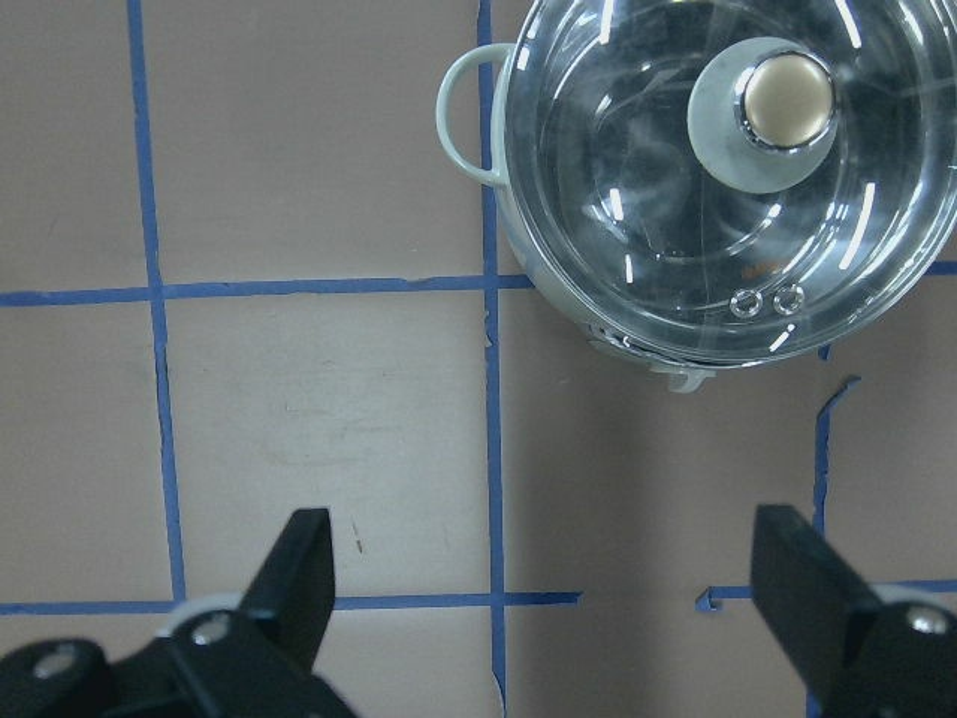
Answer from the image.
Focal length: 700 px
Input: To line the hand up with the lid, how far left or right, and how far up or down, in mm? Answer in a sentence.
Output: Adjust 93 mm right and 89 mm up.
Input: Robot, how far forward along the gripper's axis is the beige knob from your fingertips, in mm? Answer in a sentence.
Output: It's 162 mm.
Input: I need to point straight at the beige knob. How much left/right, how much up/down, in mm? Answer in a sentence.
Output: Move the gripper 109 mm right and 118 mm up.
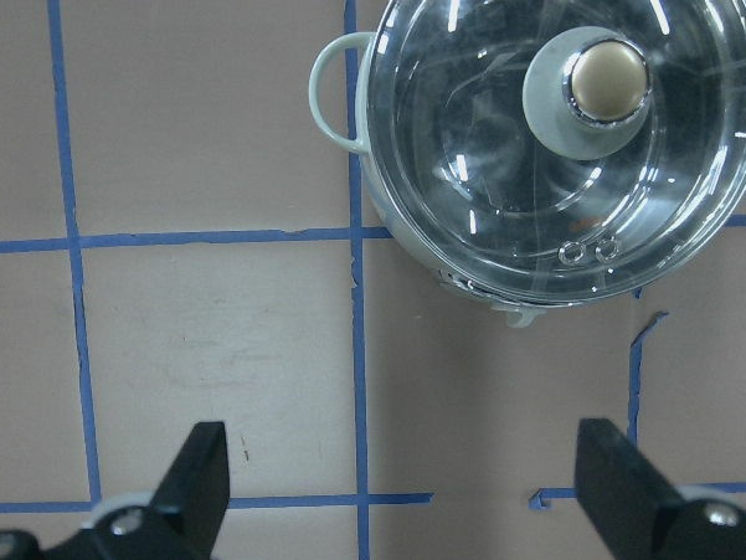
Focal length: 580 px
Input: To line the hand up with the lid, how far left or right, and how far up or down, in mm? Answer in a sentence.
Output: Adjust 91 mm right and 87 mm up.
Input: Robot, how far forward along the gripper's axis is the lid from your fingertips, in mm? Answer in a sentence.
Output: It's 171 mm.
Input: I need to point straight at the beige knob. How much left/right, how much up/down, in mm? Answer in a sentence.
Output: Move the gripper 108 mm right and 116 mm up.
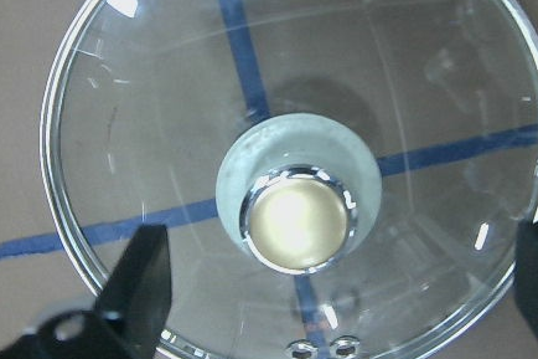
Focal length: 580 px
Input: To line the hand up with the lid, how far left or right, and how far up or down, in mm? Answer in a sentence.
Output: Adjust 14 mm left and 22 mm up.
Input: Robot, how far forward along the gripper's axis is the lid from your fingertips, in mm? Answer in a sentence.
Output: It's 112 mm.
